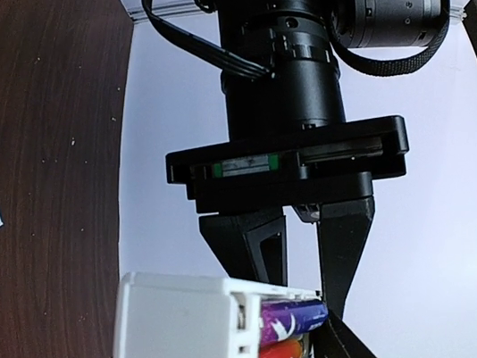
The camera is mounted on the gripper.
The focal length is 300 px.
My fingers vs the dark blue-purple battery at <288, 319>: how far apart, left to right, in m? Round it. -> 0.01 to the right
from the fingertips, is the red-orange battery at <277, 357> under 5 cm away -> yes
